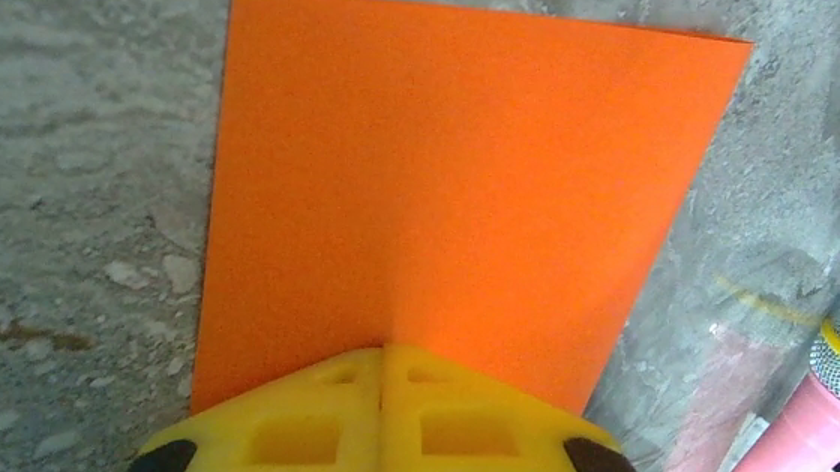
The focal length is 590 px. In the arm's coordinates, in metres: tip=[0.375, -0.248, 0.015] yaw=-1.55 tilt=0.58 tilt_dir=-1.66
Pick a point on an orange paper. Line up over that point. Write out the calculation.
Orange paper: pixel (455, 183)
Where the gripper would land: (373, 377)
Gap right in the picture: about 0.012 m
Gap up in the picture: about 0.033 m
Picture right, in the arm's axes = (cos(yaw), sin(yaw)) = (cos(-1.55), sin(-1.55)) = (0.021, -1.000)
Picture up, in the arm's axes = (-sin(yaw), cos(yaw)) = (1.000, 0.021)
Move = gap right * picture right + gap up * picture up = 0.012 * (0.021, -1.000) + 0.033 * (1.000, 0.021) = (0.033, -0.011) m
New position = tip + move = (0.375, -0.248) + (0.033, -0.011) = (0.408, -0.259) m
Distance to move = sqrt(0.033^2 + (-0.011)^2) = 0.035 m
Lined up already (within 0.02 m)? 0.035 >= 0.02, so no
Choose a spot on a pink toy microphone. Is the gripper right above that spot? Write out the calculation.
Pink toy microphone: pixel (798, 448)
Where the gripper would land: (373, 377)
Gap right in the picture: about 0.246 m
Gap up in the picture: about -0.197 m
Picture right, in the arm's axes = (cos(yaw), sin(yaw)) = (cos(-1.55), sin(-1.55)) = (0.021, -1.000)
Picture up, in the arm's axes = (-sin(yaw), cos(yaw)) = (1.000, 0.021)
Move = gap right * picture right + gap up * picture up = 0.246 * (0.021, -1.000) + (-0.197) * (1.000, 0.021) = (-0.192, -0.250) m
New position = tip + move = (0.375, -0.248) + (-0.192, -0.250) = (0.183, -0.498) m
Distance to move = sqrt((-0.192)^2 + (-0.250)^2) = 0.315 m
Lined up (within 0.02 m)? 0.315 >= 0.02, so no
